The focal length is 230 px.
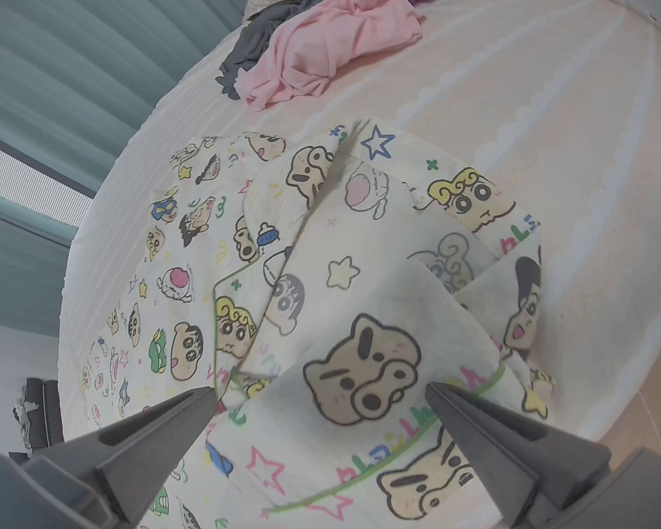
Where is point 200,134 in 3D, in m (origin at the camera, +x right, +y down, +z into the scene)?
(-0.218, -0.225, 0.329)

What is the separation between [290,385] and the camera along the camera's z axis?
0.352ft

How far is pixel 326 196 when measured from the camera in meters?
0.169

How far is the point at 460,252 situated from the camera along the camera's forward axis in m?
0.115

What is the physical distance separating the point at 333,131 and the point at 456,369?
0.530ft

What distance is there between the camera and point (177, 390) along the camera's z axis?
16.1 centimetres

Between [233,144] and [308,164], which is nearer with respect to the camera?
[308,164]

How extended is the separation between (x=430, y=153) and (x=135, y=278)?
0.379 metres

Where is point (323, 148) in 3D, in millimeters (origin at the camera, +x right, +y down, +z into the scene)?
(-4, -82, 155)

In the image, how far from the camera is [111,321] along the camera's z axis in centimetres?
27.6

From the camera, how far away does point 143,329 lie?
0.713ft

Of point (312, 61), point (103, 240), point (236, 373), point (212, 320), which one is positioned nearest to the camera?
point (236, 373)

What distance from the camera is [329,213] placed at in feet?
0.537

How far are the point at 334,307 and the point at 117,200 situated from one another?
2.411ft

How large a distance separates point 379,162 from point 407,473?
18.1 centimetres

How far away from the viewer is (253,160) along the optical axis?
0.200 m

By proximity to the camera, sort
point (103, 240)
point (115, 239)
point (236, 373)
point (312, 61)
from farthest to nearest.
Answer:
point (103, 240) → point (115, 239) → point (312, 61) → point (236, 373)

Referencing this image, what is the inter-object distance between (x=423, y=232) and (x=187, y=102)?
0.695 m

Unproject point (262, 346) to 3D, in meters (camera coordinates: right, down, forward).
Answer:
(-0.046, 0.056, 0.149)

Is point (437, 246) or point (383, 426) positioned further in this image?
point (437, 246)

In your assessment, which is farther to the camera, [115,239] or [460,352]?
[115,239]

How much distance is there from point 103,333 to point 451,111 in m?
0.561

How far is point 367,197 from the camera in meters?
0.157
